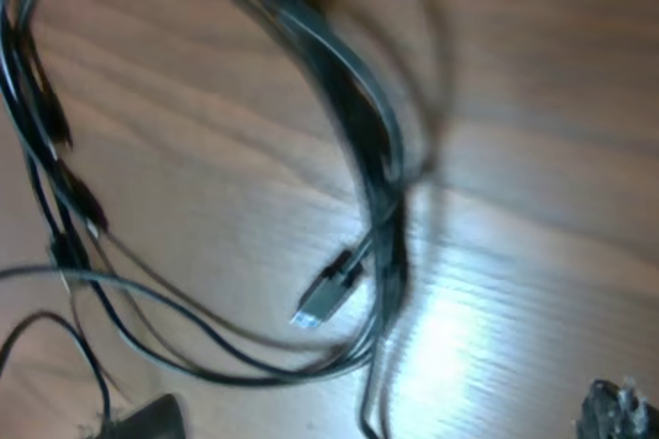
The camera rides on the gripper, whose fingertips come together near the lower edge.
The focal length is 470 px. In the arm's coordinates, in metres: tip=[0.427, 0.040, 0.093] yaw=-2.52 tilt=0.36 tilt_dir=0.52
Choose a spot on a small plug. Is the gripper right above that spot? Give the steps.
Small plug: at (333, 286)
Where the gripper would land: (465, 256)
Gap right in the picture ≈ -0.057 m
Gap up in the picture ≈ -0.023 m
Picture right, in the arm's axes = (cos(yaw), sin(yaw)) = (cos(-2.52), sin(-2.52)) = (-0.813, -0.582)
Picture up, in the arm's axes = (-sin(yaw), cos(yaw)) = (0.582, -0.813)
Move = gap right × picture right + gap up × picture up = -0.057 × (-0.813, -0.582) + (-0.023) × (0.582, -0.813) = (0.033, 0.052) m
New position = tip + move = (0.427, 0.040) + (0.033, 0.052) = (0.460, 0.092) m
Distance to move = √(0.033² + 0.052²) = 0.062 m
Lined up (within 0.02 m)? 0.062 ≥ 0.02, so no
